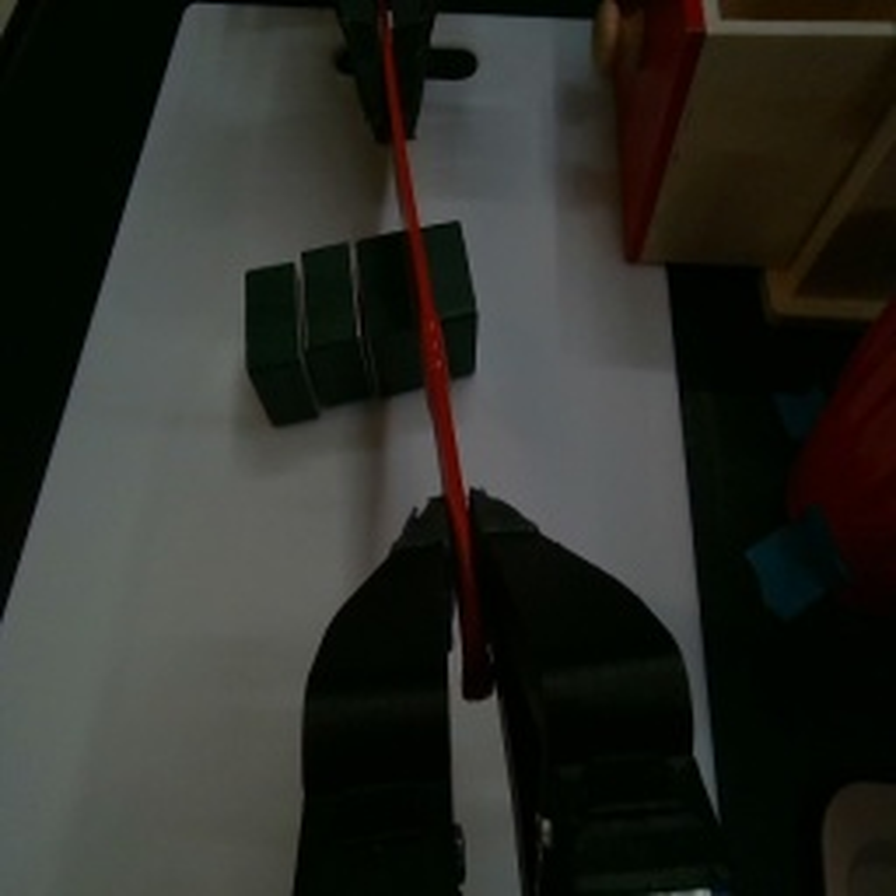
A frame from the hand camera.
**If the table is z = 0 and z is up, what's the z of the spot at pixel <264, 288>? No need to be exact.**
4 cm

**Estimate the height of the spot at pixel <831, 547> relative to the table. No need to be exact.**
2 cm

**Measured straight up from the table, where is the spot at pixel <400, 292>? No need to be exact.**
4 cm

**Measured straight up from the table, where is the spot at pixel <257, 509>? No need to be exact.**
0 cm

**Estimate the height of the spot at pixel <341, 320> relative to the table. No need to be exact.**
4 cm

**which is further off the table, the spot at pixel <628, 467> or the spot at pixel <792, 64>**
The spot at pixel <792, 64>

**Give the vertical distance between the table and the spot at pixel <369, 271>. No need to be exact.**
4 cm

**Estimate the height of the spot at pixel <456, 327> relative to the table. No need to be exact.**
3 cm

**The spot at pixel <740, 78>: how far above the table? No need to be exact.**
8 cm

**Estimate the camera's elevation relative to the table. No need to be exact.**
22 cm

